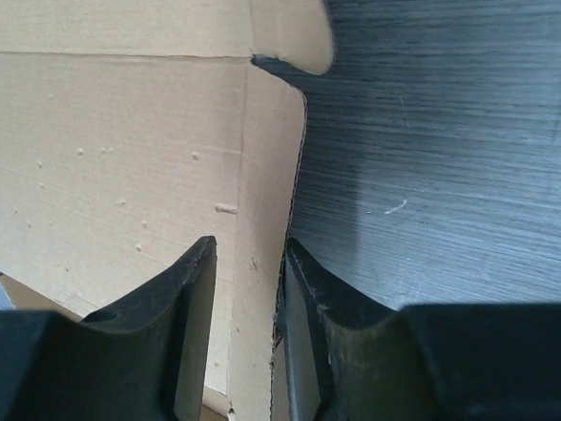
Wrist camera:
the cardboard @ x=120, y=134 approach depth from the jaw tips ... 82 millimeters.
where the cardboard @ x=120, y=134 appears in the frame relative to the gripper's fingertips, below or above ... Above.
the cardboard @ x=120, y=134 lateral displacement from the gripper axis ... 72 millimeters left.
